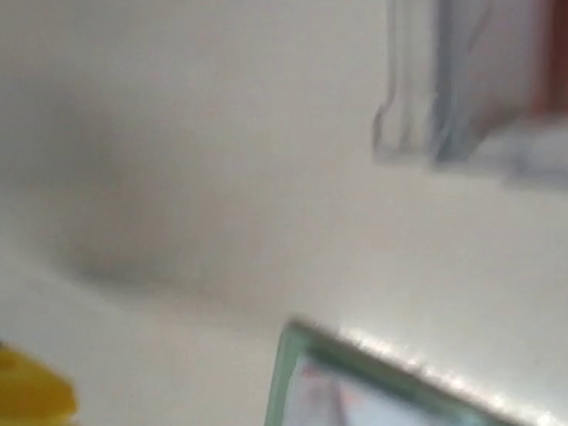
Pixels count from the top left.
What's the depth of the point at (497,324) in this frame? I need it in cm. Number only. 19.5
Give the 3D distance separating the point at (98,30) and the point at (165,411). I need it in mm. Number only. 181
